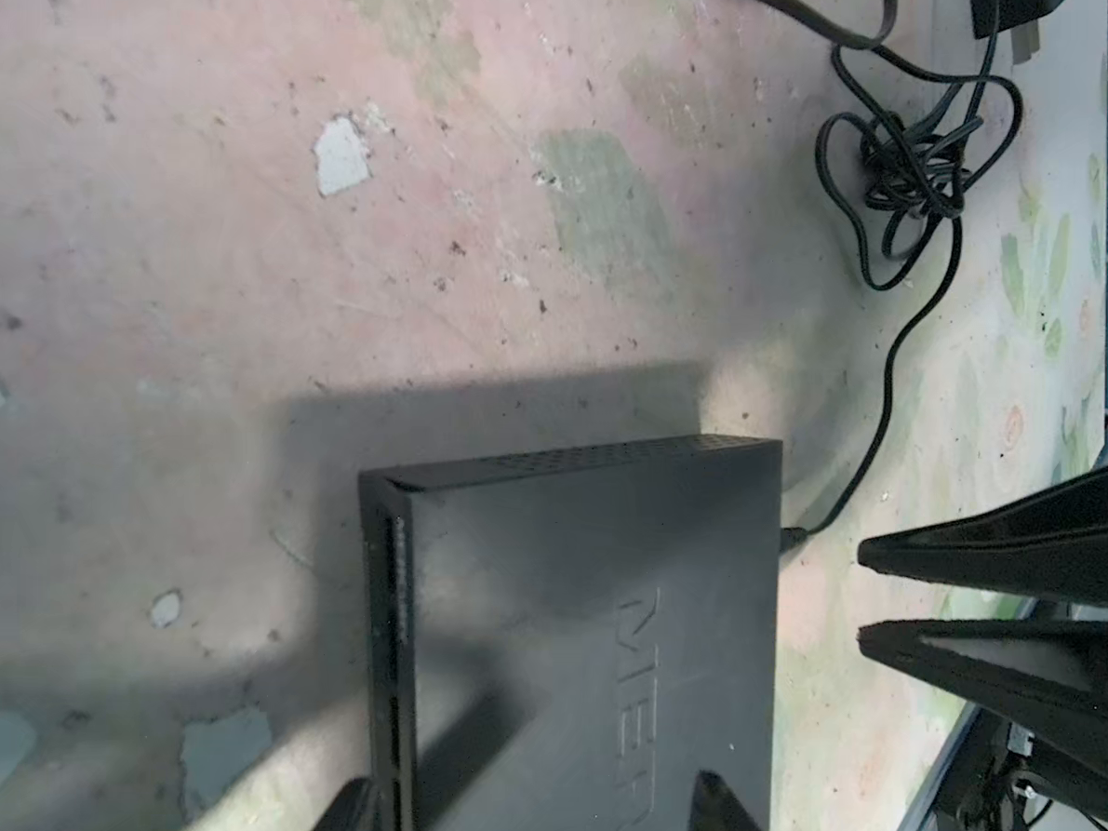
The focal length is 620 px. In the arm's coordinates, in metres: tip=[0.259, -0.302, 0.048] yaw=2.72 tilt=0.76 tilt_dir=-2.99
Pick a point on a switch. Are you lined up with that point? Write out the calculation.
Switch: pixel (579, 586)
Going straight down, the gripper lands at: (478, 761)
Gap right in the picture ≈ 0.021 m
Gap up in the picture ≈ 0.024 m
Picture right, in the arm's axes = (cos(yaw), sin(yaw)) = (cos(2.72), sin(2.72)) = (-0.912, 0.409)
Picture up, in the arm's axes = (-sin(yaw), cos(yaw)) = (-0.409, -0.912)
Move = gap right * picture right + gap up * picture up = 0.021 * (-0.912, 0.409) + 0.024 * (-0.409, -0.912) = (-0.029, -0.013) m
Goal = tip + move = (0.259, -0.302) + (-0.029, -0.013) = (0.230, -0.315) m
Length of the move = sqrt((-0.029)^2 + (-0.013)^2) = 0.032 m
Lined up (within 0.02 m)? 0.032 >= 0.02, so no
